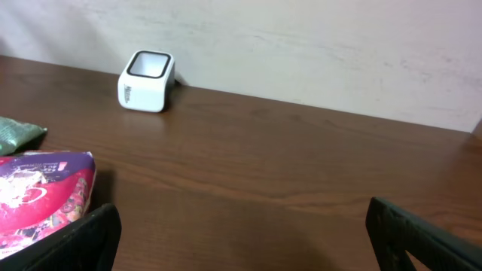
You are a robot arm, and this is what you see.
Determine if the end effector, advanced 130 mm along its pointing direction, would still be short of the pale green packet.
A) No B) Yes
B)
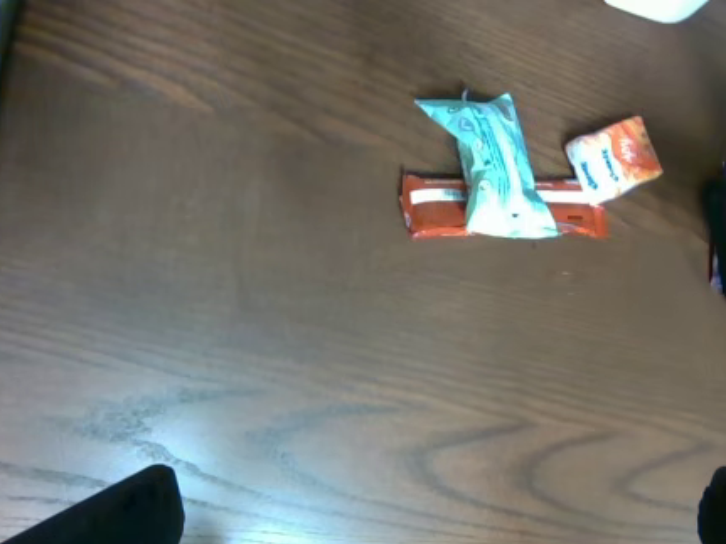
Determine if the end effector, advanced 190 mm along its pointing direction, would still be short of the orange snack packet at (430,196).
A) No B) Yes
B)
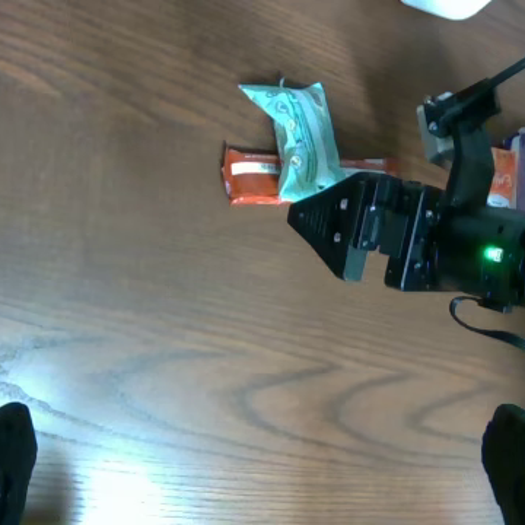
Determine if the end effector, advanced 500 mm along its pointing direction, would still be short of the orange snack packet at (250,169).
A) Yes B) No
B)
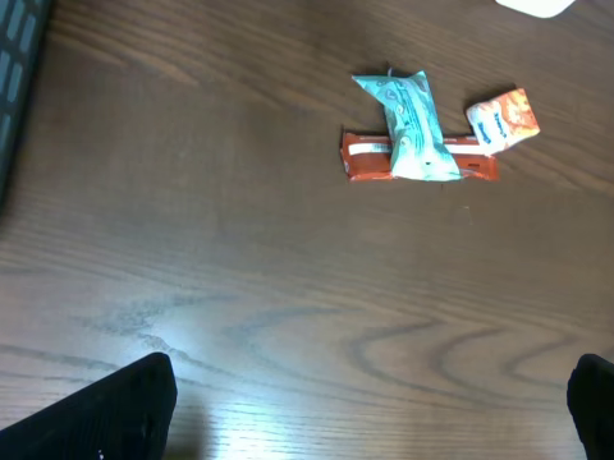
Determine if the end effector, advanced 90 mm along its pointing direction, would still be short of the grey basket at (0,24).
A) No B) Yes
B)
